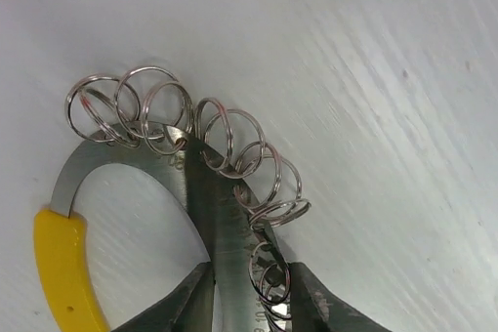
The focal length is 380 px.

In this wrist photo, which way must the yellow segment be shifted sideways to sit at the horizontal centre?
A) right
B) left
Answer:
A
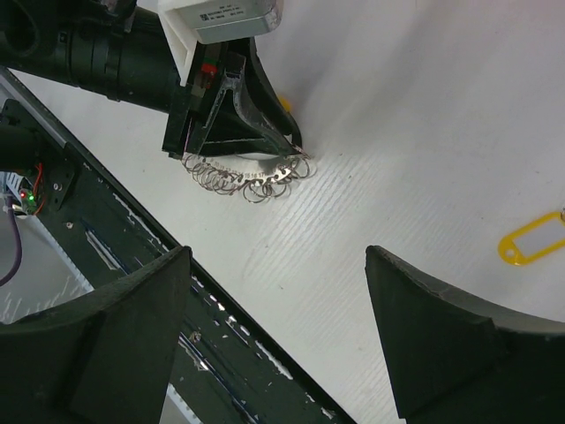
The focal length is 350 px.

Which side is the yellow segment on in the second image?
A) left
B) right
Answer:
B
